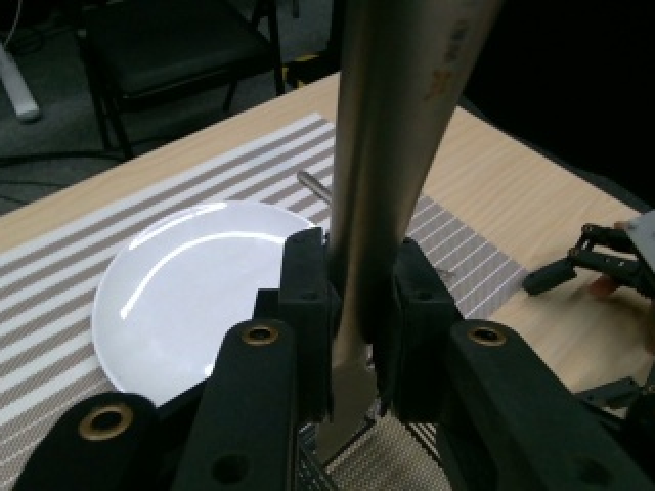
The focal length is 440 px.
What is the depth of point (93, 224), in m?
0.404
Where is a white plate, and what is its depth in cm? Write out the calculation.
Position in the image: (195, 277)
Edges: (112, 381), (250, 201)
Span in the image = √((250 − 112)² + (381 − 201)²) = 227 px
Physical span ≈ 18.5 cm
Distance = focal length × physical span / span in the image = 440 × 18.5 / 227 = 35.9 cm
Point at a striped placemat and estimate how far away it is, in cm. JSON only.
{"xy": [3, 338], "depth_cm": 33.0}
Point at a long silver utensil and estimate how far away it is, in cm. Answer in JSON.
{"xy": [394, 123], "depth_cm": 5.4}
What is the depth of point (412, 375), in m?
0.081
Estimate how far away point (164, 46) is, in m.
0.998
